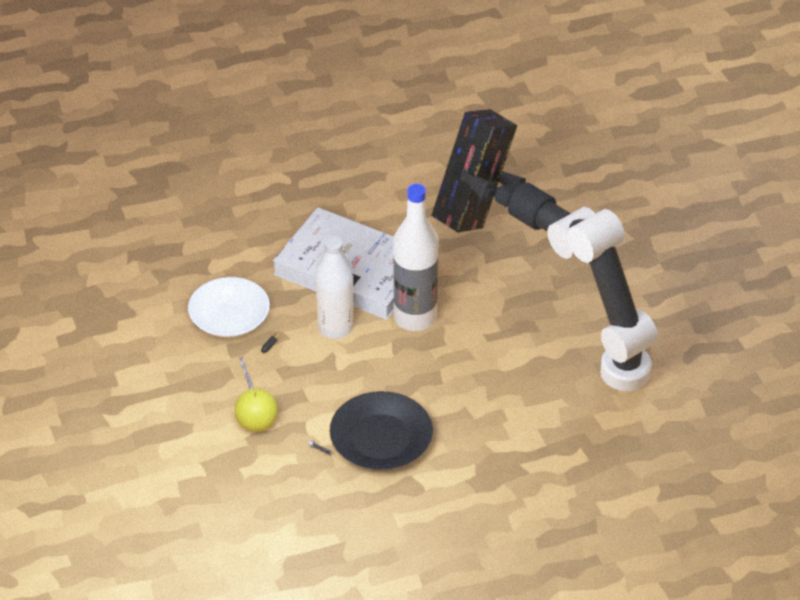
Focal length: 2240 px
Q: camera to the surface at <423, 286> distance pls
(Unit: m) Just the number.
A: 3.84
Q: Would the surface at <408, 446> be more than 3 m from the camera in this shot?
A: Yes
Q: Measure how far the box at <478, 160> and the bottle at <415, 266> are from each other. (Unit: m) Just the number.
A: 0.24
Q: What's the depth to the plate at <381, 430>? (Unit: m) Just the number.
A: 3.75
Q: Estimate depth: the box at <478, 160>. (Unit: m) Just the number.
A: 3.89
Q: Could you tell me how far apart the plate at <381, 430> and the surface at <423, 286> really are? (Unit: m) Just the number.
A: 0.27
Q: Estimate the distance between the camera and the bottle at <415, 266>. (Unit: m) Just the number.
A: 3.80
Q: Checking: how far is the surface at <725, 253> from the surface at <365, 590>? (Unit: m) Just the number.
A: 0.99
